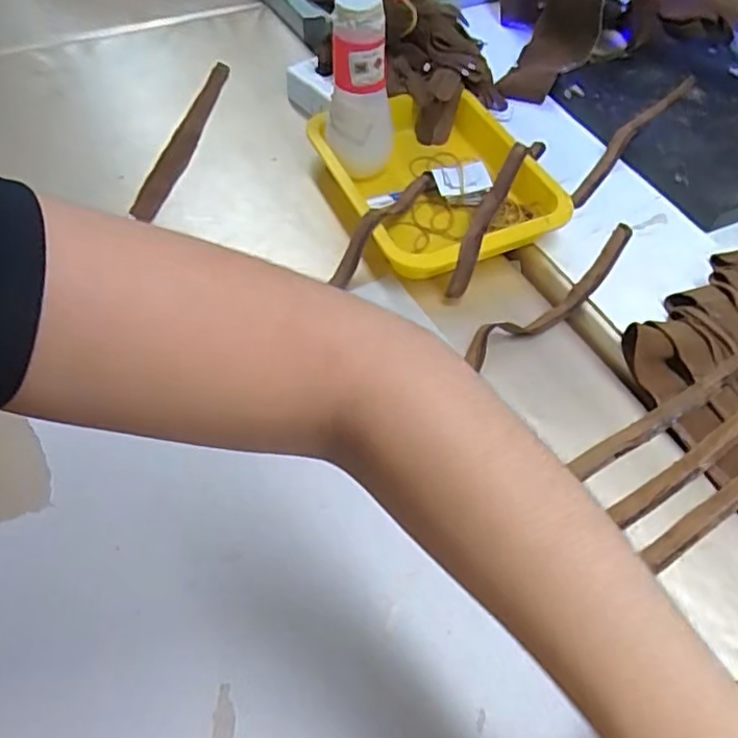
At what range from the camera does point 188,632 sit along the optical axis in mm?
397

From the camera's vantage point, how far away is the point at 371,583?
1.379ft

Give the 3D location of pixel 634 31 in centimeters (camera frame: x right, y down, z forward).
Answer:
(35.9, -45.6, 84.0)

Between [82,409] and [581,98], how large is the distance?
72.8 centimetres

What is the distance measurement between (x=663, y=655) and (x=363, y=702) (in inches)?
8.82

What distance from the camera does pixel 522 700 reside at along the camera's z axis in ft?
1.242

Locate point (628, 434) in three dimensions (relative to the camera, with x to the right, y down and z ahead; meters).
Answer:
(0.211, 0.053, 0.502)

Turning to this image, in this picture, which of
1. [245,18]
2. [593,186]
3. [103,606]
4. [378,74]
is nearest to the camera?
[103,606]

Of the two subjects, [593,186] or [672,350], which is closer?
[672,350]

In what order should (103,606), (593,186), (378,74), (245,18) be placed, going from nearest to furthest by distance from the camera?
(103,606) < (378,74) < (593,186) < (245,18)

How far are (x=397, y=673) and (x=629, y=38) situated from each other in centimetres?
85.8

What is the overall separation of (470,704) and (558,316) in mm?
341

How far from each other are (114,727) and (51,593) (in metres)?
0.094

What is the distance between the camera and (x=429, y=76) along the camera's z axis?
0.710 m

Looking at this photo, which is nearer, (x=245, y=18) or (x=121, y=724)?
(x=121, y=724)

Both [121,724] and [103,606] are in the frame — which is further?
[103,606]

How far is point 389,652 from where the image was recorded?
397 millimetres

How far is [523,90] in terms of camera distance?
0.814m

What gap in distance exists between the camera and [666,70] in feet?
2.602

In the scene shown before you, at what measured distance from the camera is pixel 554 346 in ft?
1.813

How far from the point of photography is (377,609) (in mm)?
411

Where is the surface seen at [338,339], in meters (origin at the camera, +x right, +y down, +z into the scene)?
(-0.011, -0.010, 0.221)

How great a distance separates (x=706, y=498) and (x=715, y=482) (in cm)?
1.7
